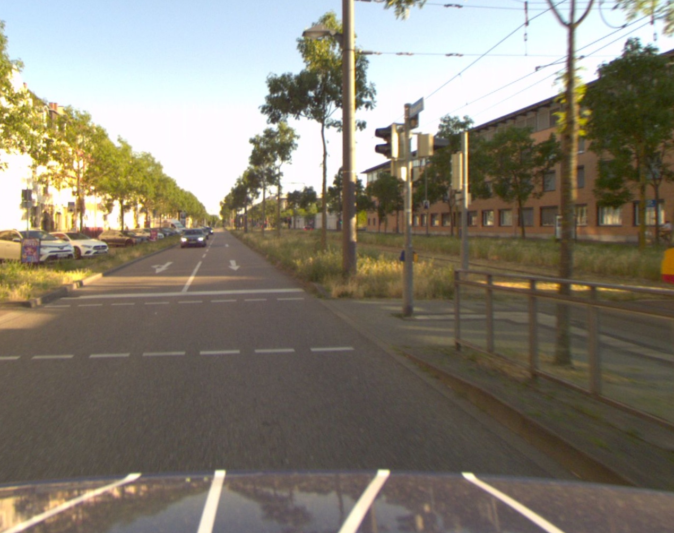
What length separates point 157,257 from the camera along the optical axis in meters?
24.3

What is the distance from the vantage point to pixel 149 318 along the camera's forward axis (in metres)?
8.50

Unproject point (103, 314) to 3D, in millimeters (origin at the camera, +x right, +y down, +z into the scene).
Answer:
(-4594, 979, 8767)

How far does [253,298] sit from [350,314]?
2.60 m

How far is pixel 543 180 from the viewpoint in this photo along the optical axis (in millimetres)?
55621

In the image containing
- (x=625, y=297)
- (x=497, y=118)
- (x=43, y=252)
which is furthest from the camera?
(x=497, y=118)

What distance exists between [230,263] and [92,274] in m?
6.34

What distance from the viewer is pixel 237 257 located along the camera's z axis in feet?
76.8

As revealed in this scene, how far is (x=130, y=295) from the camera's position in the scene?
1142cm

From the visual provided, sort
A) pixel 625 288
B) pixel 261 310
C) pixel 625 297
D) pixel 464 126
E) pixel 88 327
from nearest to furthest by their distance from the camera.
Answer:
pixel 88 327 → pixel 261 310 → pixel 625 297 → pixel 625 288 → pixel 464 126

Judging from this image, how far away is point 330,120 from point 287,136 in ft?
44.9

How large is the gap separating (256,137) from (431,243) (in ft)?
39.5

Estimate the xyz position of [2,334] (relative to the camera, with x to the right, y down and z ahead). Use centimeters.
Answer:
(-546, 117, 695)

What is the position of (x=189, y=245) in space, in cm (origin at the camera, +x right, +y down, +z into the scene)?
(-1129, -152, 3501)

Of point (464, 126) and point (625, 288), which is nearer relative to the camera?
point (625, 288)

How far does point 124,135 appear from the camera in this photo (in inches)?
1506

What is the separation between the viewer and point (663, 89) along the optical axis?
1766 centimetres

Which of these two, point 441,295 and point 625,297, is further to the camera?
point 625,297

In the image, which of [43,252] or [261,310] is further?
[43,252]

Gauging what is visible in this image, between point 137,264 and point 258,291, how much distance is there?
36.6 feet

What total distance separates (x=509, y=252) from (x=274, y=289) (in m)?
13.8

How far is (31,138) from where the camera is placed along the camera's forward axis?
14.3 metres

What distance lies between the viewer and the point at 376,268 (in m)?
13.9
